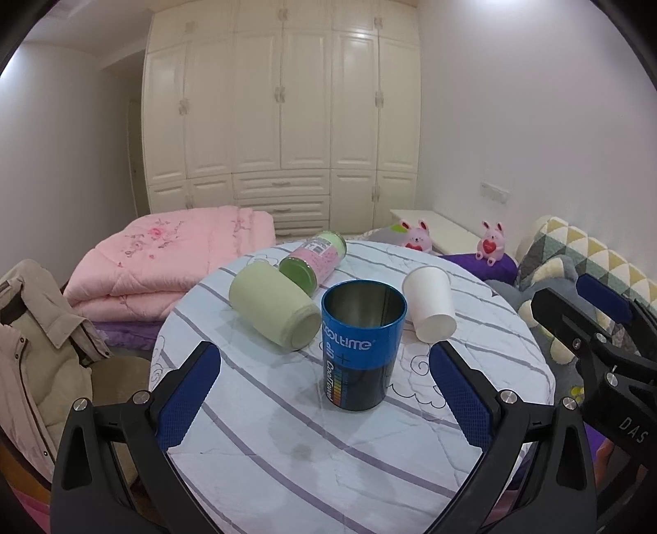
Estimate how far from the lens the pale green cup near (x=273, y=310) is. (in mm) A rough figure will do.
266 mm.
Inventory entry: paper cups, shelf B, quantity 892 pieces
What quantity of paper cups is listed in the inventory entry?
892 pieces
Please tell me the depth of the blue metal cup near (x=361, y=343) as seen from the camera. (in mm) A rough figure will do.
167 mm.
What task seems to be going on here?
The gripper seems to be reaching for one of the items on a round table.
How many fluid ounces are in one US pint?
There are 16 US fluid ounces in one US pint.
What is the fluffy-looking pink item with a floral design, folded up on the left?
A folded quilt
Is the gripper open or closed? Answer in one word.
Open
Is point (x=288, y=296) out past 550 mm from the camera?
No.
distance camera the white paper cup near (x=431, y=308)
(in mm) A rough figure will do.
272 mm.
